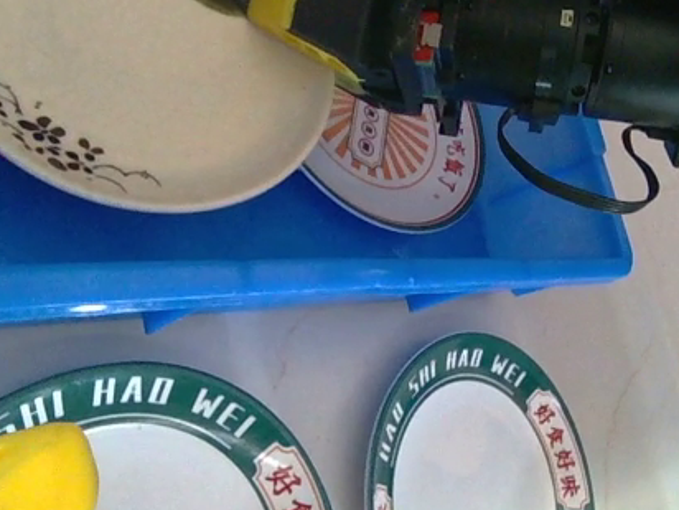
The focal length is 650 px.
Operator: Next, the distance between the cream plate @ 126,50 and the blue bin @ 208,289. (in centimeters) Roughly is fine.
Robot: ~13 cm
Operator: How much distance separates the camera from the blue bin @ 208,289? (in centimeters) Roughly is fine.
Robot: It's 20 cm away.
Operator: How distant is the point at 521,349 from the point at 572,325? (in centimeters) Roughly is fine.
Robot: The distance is about 7 cm.
